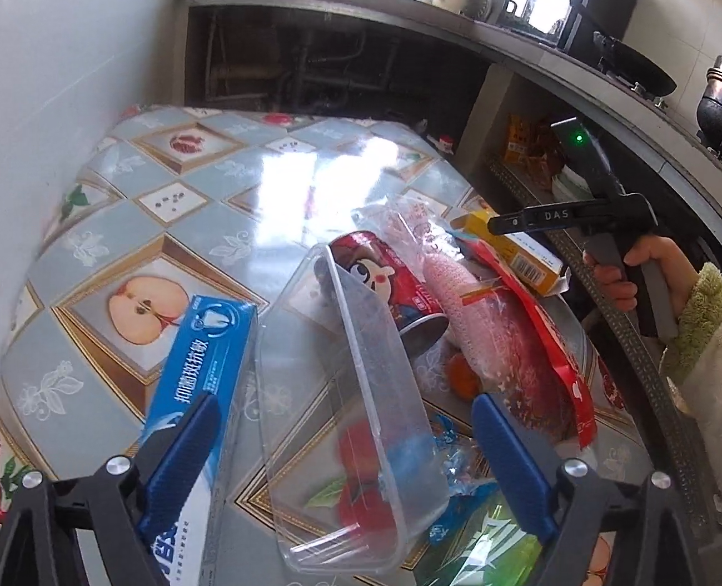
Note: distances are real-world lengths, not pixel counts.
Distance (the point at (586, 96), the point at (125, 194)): 0.887 meters
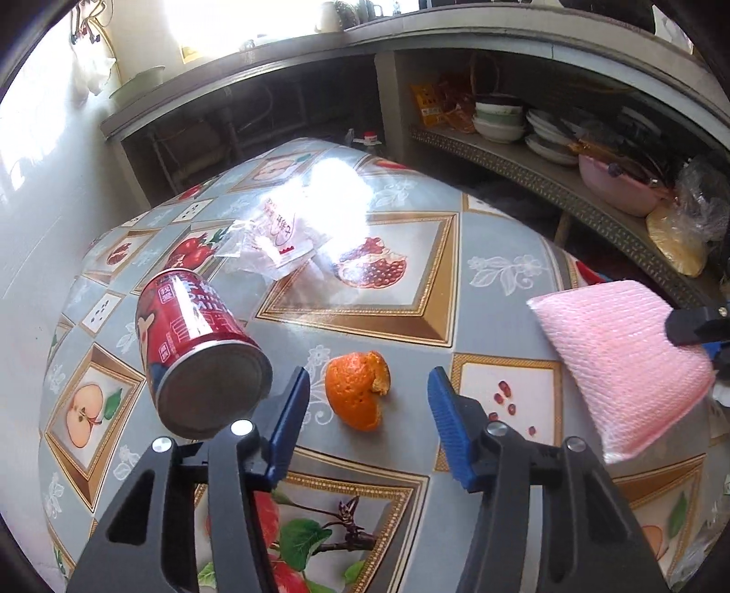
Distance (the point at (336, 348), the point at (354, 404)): 0.051 meters
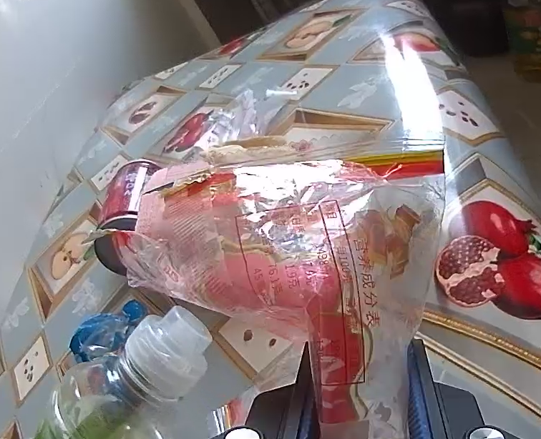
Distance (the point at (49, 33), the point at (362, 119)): 0.693 meters
